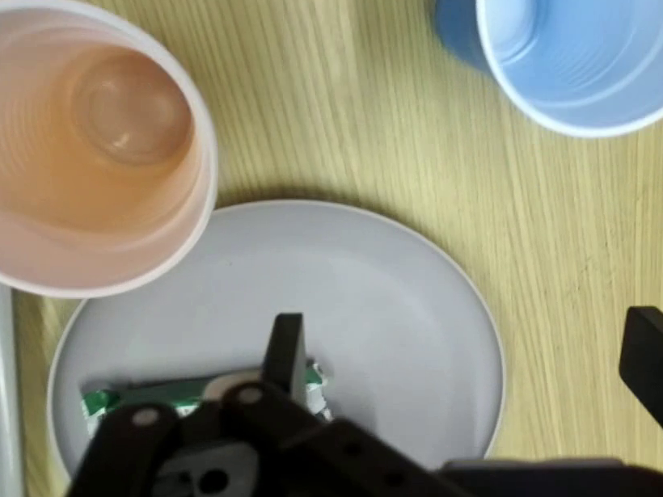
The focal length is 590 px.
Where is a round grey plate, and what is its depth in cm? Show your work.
Position in the image: (320, 259)
Edges: (61, 338), (496, 331)
Size in the image = √((496 - 61)² + (338 - 331)²) = 435 px
True size ≈ 24.3 cm
Distance from the camera = focal length × true size / size in the image = 590 × 24.3 / 435 = 33.0 cm
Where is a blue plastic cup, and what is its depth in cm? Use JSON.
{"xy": [601, 52], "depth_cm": 25.0}
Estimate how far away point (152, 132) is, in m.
0.29
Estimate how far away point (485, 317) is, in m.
0.35
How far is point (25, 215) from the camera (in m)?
0.21
